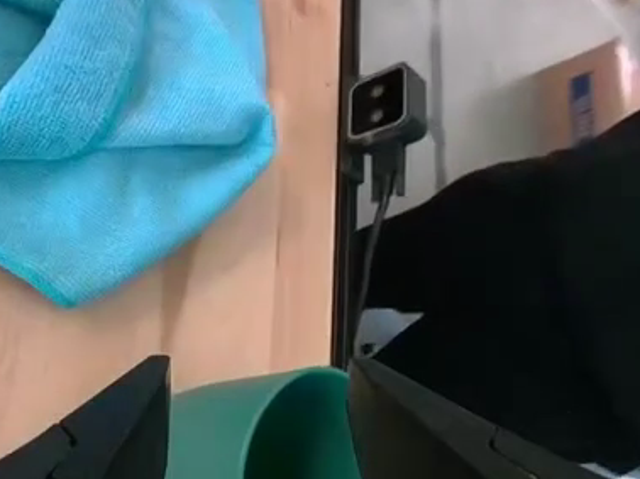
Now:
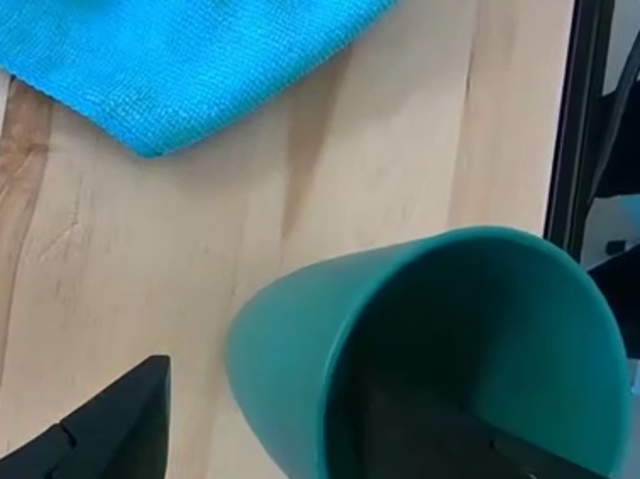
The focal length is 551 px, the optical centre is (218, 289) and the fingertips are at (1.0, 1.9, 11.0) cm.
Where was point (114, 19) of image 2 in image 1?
[40, 204]
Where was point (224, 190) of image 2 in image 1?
[118, 333]
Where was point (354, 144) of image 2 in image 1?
[205, 298]
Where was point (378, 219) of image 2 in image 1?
[225, 355]
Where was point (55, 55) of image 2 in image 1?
out of view
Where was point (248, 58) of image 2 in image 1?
[141, 237]
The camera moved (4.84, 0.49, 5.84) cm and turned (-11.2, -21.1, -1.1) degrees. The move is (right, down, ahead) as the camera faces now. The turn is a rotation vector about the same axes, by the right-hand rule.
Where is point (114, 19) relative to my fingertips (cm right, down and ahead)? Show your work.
Match in image 1: (40, 204)
Lens distortion: small
Corrected for the turn = (40, 204) rotated by (11.2, 21.1, 1.1) degrees = (249, 93)
Disparity in x = 249 - 114 = 135 px
Pixels from centre = 249 - 218 = 31 px
Depth = (focal length · move right - pixels from centre · move ahead) / disparity = (551 · 4.84 - 31 · 5.84) / 135 = (2666.84 - 181.04) / 135 = 2485.8 / 135 = 18.4 cm
Right of the camera = (x - centre x) · depth / focal length = (114 - 218) · 18.4 / 551 = -3.5 cm
Down from the camera = (y - centre y) · depth / focal length = (19 - 289) · 18.4 / 551 = -9.0 cm
Offset = (right, down, depth) - fingertips = (-3.5, -9.0, 18.4) - (1.0, 1.9, 11.0) = (-4.5, -10.9, 7.4) cm
Is that point where the fingertips would close? no
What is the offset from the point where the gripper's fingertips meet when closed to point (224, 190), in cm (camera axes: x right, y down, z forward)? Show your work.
Match in image 1: (118, 333)
Lens distortion: small
Corrected for the turn = (118, 333) rotated by (11.2, 21.1, 1.1) degrees = (324, 224)
Disparity in x = 324 - 224 = 100 px
Pixels from centre = 324 - 218 = 106 px
Depth = (focal length · move right - pixels from centre · move ahead) / disparity = (551 · 4.84 - 106 · 5.84) / 100 = (2666.84 - 619.04) / 100 = 2047.8 / 100 = 20.5 cm
Right of the camera = (x - centre x) · depth / focal length = (224 - 218) · 20.5 / 551 = 0.2 cm
Down from the camera = (y - centre y) · depth / focal length = (190 - 289) · 20.5 / 551 = -3.7 cm
Offset = (right, down, depth) - fingertips = (0.2, -3.7, 20.5) - (1.0, 1.9, 11.0) = (-0.8, -5.6, 9.5) cm
Is that point where the fingertips would close? no
